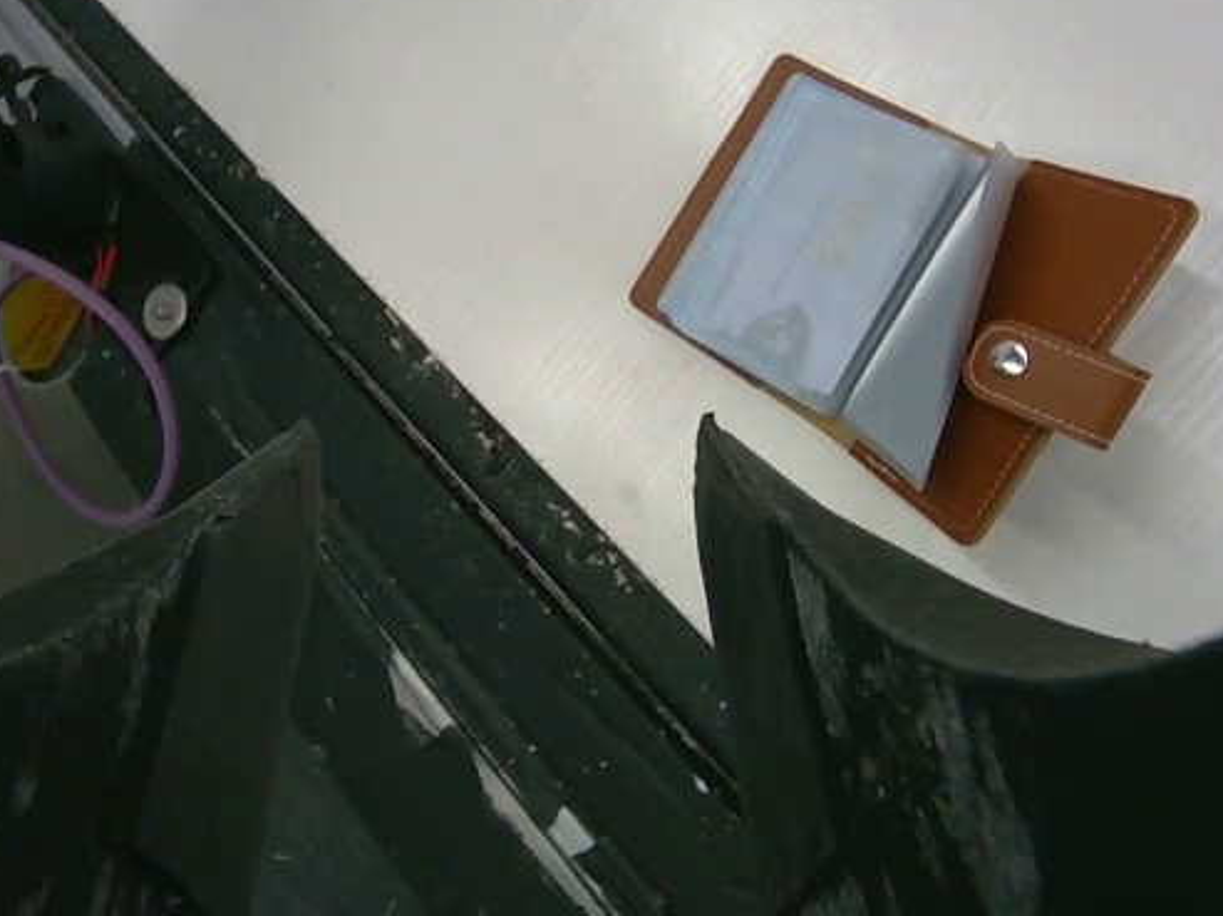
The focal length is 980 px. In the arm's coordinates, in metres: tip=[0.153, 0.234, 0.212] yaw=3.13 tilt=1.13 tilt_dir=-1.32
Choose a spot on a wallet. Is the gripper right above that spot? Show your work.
Wallet: pixel (1087, 244)
Going straight down, the gripper lands at: (824, 482)
Error right in the picture ≈ 0.084 m
Error up in the picture ≈ 0.058 m
Picture right, in the arm's axes = (cos(yaw), sin(yaw)) = (cos(3.13), sin(3.13)) = (-1.000, 0.012)
Picture up, in the arm's axes = (-sin(yaw), cos(yaw)) = (-0.012, -1.000)
Move = error right × picture right + error up × picture up = 0.084 × (-1.000, 0.012) + 0.058 × (-0.012, -1.000) = (-0.085, -0.057) m
Goal = tip + move = (0.153, 0.234) + (-0.085, -0.057) = (0.068, 0.177) m
Distance to move = √((-0.085)² + (-0.057)²) = 0.102 m
Lined up (within 0.02 m)? 0.102 ≥ 0.02, so no
